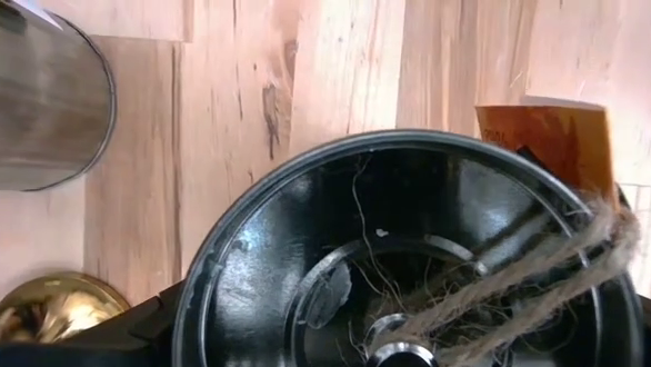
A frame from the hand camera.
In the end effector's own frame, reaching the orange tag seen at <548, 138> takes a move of 3.3 centimetres to the right, 4.0 centimetres up and 1.5 centimetres back.
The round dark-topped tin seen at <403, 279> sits 4.0 centimetres from the gripper's fingertips.
